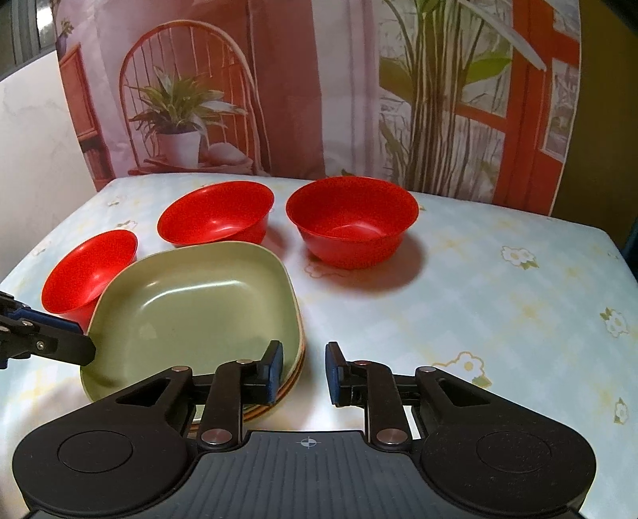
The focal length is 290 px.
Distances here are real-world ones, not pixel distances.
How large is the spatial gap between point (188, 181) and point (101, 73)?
1.592 ft

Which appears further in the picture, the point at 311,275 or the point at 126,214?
the point at 126,214

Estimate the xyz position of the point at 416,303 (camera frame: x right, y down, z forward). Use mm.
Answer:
(91, 21, 235)

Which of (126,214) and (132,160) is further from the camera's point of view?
(132,160)

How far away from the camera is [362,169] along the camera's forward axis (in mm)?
472

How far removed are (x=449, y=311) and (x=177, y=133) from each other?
24.38 inches

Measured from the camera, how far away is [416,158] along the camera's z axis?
415 millimetres

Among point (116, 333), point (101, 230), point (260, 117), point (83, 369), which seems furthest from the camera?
point (260, 117)

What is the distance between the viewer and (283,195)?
39.5cm

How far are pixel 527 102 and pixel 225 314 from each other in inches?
17.84

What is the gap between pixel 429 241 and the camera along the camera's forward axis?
0.961 ft

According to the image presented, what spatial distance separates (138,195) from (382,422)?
0.542 meters

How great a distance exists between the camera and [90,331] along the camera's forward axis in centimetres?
15.3

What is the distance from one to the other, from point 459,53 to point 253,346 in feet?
1.399

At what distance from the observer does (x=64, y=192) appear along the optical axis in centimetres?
83.7

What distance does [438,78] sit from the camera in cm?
31.3

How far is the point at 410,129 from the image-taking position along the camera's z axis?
385mm

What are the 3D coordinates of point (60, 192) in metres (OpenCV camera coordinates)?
(-0.942, -0.330, 0.824)

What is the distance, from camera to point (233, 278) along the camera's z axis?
218 millimetres

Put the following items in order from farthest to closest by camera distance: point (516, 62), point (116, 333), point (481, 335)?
point (516, 62), point (481, 335), point (116, 333)

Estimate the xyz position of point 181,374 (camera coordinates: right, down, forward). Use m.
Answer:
(-0.038, 0.029, 0.082)

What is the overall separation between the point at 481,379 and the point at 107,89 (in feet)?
3.018
